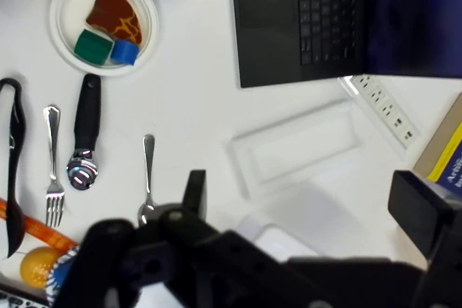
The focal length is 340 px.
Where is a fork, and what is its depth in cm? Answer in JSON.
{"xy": [56, 195], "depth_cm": 55.2}
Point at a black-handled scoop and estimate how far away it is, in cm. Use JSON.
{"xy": [83, 170], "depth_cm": 53.1}
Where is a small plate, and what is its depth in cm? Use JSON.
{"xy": [73, 2], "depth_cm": 49.4}
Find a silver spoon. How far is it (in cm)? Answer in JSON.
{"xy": [149, 205], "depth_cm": 60.1}
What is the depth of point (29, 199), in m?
0.549
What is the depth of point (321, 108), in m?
0.622
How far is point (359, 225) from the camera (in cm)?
72.8
